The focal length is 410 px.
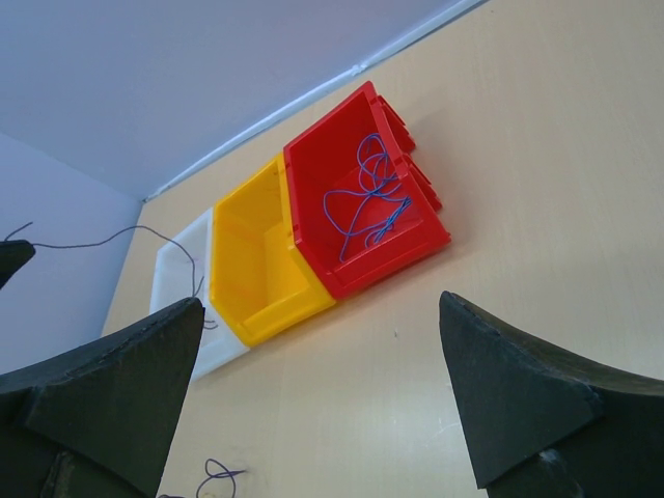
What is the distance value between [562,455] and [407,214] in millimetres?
344

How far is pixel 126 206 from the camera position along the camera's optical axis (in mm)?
931

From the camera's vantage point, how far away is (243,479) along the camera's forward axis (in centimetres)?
40.2

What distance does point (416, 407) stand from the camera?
1.052 feet

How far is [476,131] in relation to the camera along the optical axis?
15.46 inches

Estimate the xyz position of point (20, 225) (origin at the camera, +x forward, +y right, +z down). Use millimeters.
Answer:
(759, -588, -49)

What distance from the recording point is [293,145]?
44.2cm

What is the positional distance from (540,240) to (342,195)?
0.222 m

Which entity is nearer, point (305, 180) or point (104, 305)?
point (305, 180)

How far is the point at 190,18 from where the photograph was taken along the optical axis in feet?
1.774

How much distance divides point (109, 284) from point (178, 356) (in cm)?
85.2

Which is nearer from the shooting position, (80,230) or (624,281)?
(624,281)

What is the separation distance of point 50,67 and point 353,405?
0.678 m

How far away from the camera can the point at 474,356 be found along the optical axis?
111 mm

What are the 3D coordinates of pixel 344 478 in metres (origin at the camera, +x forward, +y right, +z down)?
(0.334, 0.009, 0.186)

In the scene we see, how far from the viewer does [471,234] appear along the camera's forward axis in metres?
0.351

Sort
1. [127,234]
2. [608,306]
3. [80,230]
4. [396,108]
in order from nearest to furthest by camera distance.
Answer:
[608,306]
[396,108]
[80,230]
[127,234]

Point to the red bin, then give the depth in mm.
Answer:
(409, 249), 345 mm
